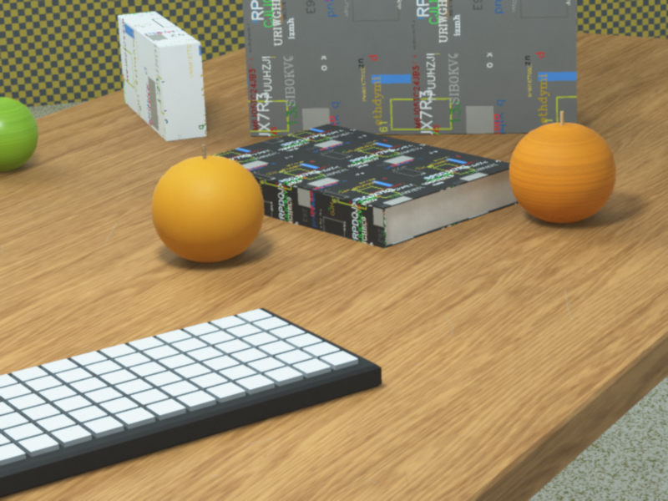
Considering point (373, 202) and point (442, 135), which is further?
point (442, 135)

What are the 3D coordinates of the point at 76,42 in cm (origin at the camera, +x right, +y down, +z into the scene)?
(-67.0, -54.2, 471.2)

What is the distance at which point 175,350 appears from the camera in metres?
1.081

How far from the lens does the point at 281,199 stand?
137.1 centimetres

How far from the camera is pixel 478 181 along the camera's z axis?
1358mm

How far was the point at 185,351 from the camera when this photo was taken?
1.073 meters

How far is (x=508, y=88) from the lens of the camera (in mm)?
1583

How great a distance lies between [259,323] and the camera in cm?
111.2

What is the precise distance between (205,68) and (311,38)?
0.342 meters

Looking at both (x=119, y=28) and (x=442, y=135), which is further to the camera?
(x=119, y=28)

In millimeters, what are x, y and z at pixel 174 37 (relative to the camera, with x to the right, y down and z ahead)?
(-143, -191, 1629)

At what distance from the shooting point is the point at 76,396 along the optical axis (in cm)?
101.3

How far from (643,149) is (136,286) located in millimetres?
501

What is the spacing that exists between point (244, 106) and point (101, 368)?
72.1cm

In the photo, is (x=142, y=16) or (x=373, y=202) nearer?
(x=373, y=202)

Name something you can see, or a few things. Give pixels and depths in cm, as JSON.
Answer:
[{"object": "box", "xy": [163, 75], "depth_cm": 160.4}]

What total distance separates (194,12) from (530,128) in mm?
3263

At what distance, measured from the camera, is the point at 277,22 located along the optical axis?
1.590 meters
